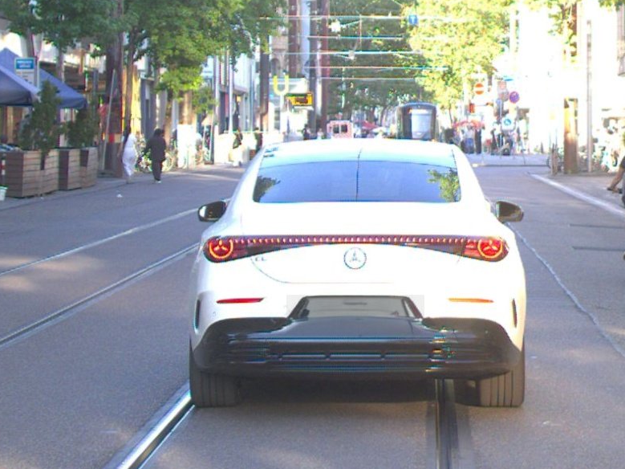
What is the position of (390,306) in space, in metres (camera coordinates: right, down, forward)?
(0.39, 0.36, 13.81)

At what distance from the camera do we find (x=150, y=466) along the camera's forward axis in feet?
40.5

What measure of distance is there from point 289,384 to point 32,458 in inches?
68.7

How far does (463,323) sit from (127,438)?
1.77 m

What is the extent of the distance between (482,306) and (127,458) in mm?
2027

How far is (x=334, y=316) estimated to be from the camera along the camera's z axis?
13844 mm

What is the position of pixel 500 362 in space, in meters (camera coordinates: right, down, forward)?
(0.94, 0.64, 13.81)

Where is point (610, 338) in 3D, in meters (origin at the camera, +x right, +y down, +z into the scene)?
(2.23, 0.77, 20.55)

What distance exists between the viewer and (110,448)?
13.3m

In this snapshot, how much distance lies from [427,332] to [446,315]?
207 millimetres

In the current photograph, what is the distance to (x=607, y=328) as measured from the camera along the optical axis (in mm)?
21445

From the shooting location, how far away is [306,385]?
1413 cm

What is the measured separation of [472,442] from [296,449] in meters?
1.04

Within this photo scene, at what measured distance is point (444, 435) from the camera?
13856 mm

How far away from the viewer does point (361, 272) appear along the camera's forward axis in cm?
1385

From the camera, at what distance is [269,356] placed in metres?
13.9

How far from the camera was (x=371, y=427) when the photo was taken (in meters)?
14.2

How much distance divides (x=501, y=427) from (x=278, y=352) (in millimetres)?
1274
